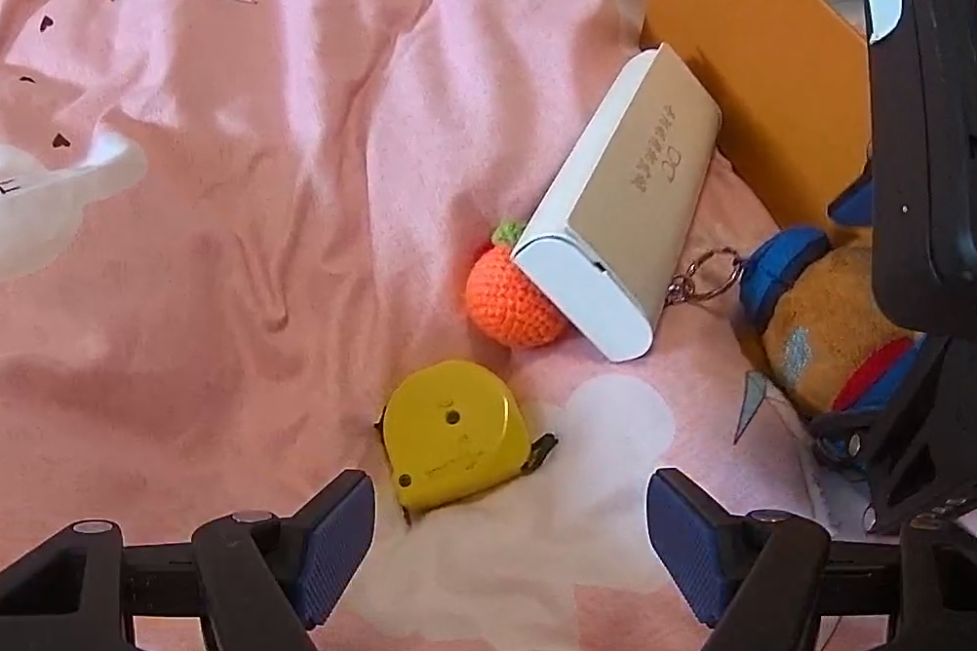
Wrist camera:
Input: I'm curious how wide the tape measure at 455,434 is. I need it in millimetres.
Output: 52 millimetres
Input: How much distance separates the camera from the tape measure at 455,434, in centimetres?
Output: 25.8 centimetres
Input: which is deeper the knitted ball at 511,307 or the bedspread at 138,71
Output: the bedspread
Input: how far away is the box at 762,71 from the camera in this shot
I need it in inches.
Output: 11.7 inches
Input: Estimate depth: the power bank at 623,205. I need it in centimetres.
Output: 25.2 centimetres
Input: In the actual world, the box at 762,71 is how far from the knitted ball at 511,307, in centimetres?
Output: 15.6 centimetres
